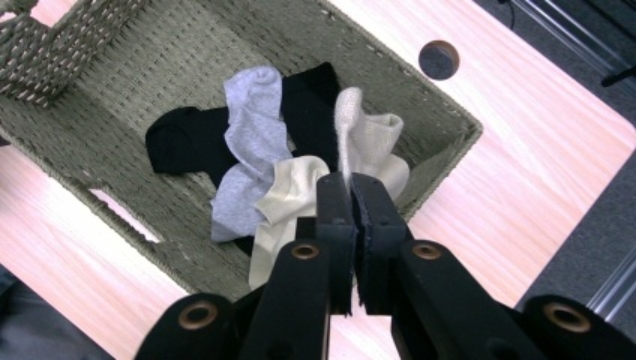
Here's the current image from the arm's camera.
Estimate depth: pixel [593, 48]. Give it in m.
1.049

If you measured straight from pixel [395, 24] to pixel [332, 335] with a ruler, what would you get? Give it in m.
0.376

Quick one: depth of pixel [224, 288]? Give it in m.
0.310

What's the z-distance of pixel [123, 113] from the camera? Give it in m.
0.383

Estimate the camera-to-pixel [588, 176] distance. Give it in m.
0.386

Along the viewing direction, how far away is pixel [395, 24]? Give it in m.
0.393

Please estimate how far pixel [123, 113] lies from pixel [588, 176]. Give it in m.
0.557

